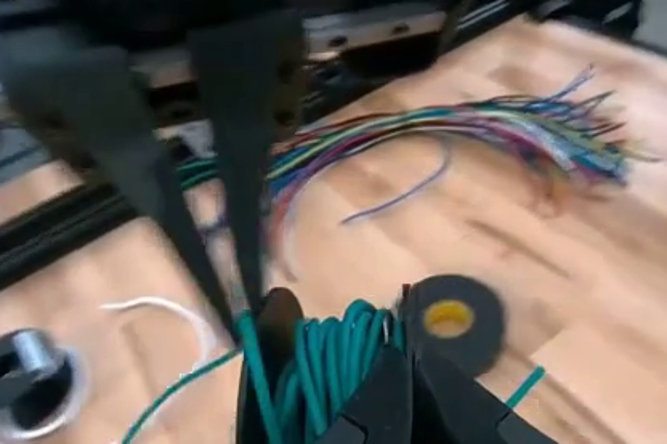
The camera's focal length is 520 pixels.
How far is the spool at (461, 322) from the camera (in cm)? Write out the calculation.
Actual span ≈ 7.3 cm
Opposite edges: (405, 295), (502, 342)
Span in pixels = √((502 − 405)² + (342 − 295)²) = 108 px
Depth = focal length × actual span / span in pixels = 520 × 7.3 / 108 = 35.1 cm
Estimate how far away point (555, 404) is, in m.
0.317
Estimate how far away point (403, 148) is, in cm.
50.4
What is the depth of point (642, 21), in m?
0.753
